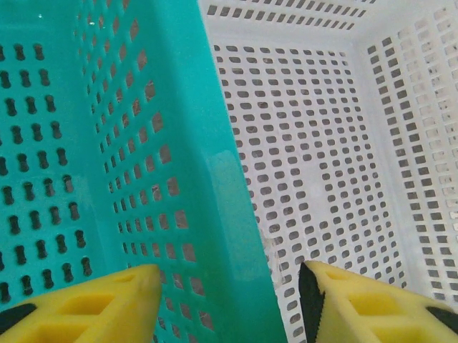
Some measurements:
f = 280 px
Is the white perforated plastic basket located at (339,87) offset to the left relative to the end effector? -> No.
Could the fingertips reach the teal basket located at (122,175) by traveling at most 40 millimeters in a straight line? -> No.
So the gripper's too close to the white perforated plastic basket located at (339,87) — which way should it move in the image, up or down? -> down
Assess: does a 100 millimeters forward motion of the gripper take the fingertips past the white perforated plastic basket located at (339,87)? -> No.
